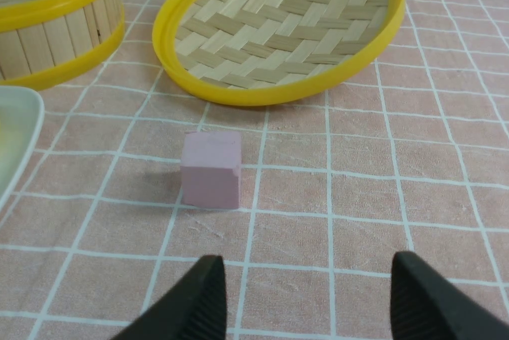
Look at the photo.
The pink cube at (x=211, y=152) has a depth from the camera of 27.2 cm.
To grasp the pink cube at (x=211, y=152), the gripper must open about 3.5 cm.
